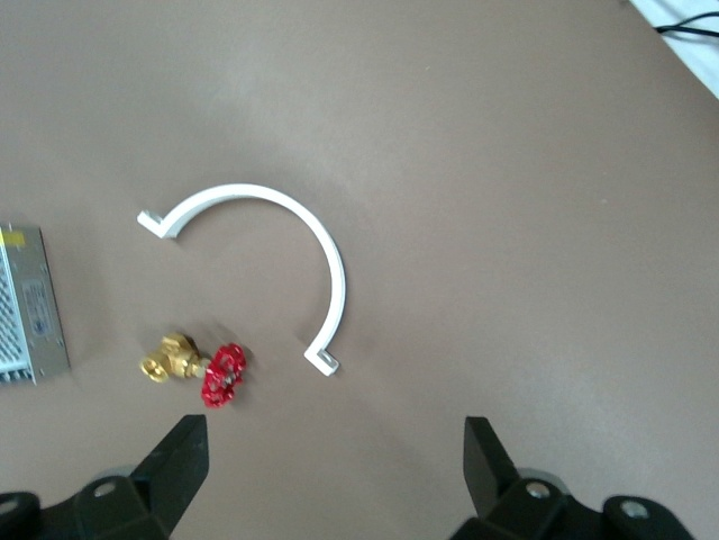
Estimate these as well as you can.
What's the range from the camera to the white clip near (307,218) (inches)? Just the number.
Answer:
13.6
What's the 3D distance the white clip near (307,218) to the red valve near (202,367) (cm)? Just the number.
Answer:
14.4
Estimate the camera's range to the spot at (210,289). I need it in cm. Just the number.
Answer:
37.0
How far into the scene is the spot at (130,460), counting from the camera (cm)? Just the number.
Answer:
38.4
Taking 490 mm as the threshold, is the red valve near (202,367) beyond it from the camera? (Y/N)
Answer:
N
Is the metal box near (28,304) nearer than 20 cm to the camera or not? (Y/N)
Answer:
N
